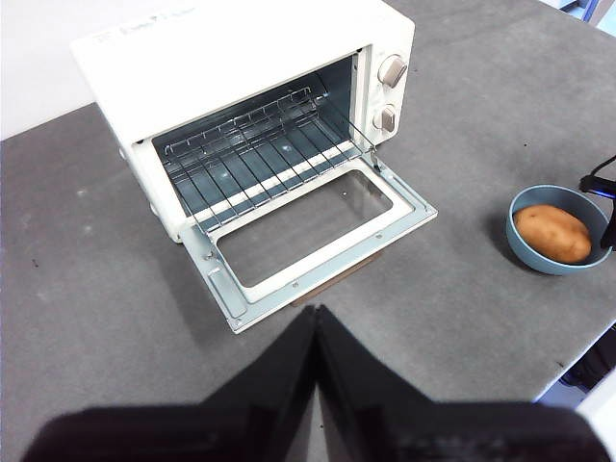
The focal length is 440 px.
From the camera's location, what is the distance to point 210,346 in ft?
1.673

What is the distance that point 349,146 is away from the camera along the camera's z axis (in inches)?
24.79

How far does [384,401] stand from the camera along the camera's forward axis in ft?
0.254

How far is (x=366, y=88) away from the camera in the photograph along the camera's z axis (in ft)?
1.814

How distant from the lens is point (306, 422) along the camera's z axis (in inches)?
4.21

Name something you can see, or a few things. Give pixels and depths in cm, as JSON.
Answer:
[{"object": "door", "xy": [404, 216], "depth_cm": 55.5}, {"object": "bowl", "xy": [554, 270], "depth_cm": 51.7}]

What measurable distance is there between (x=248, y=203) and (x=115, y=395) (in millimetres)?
271

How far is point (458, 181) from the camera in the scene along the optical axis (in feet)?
2.106

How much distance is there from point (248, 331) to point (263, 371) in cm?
44.3

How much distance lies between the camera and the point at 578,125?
699mm

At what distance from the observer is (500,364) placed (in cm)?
48.8

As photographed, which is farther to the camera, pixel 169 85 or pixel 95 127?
pixel 95 127

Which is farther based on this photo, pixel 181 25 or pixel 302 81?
pixel 302 81

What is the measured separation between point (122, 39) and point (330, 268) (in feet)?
1.174

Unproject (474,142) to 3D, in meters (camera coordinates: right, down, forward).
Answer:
(0.248, -0.139, 0.686)

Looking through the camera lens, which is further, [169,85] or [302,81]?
[302,81]

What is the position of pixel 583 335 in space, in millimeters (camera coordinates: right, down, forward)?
(308, 119, 504)

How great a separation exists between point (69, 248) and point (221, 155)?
0.240m
